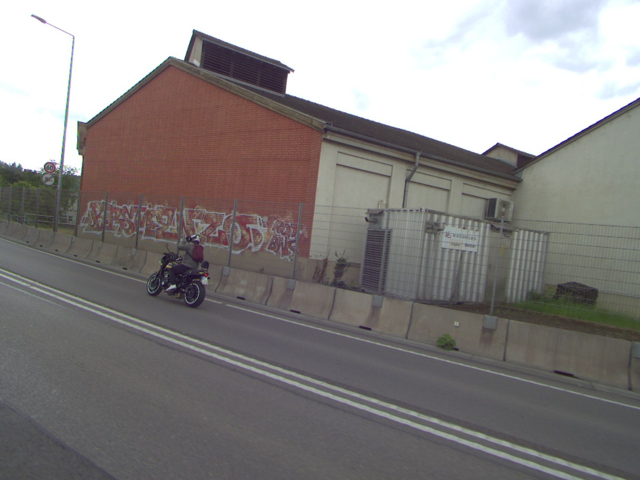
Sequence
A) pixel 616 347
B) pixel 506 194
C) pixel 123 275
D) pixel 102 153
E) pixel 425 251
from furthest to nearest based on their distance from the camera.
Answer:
pixel 102 153 > pixel 506 194 > pixel 123 275 > pixel 425 251 > pixel 616 347

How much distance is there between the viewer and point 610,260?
49.2 ft

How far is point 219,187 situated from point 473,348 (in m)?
11.0

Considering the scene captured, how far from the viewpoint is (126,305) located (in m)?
8.12

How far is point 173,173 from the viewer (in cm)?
1696

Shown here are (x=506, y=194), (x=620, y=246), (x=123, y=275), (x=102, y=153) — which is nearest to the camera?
(x=123, y=275)

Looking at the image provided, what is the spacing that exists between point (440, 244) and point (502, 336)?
11.0 ft

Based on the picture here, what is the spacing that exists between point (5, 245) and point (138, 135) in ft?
25.8

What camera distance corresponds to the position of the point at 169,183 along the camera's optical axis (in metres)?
17.0

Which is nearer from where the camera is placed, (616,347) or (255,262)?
(616,347)

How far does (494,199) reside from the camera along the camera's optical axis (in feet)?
57.0

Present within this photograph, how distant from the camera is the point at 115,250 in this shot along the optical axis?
51.1ft

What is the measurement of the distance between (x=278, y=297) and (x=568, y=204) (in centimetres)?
1263

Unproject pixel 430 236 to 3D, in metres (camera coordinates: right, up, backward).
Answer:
(3.00, 0.10, -11.00)

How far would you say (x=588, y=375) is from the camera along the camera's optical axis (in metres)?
7.67

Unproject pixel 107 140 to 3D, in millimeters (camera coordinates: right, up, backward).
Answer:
(-10768, 4827, -19461)

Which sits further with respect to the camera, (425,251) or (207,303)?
(425,251)

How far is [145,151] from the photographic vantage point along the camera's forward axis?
18.0 m

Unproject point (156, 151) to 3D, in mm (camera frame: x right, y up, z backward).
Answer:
(-7435, 3853, -17589)

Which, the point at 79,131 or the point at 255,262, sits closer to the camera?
the point at 255,262

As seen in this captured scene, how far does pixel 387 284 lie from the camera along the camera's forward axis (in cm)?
1178

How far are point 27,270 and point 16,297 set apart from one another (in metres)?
4.56

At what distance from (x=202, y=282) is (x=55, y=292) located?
3.18 meters
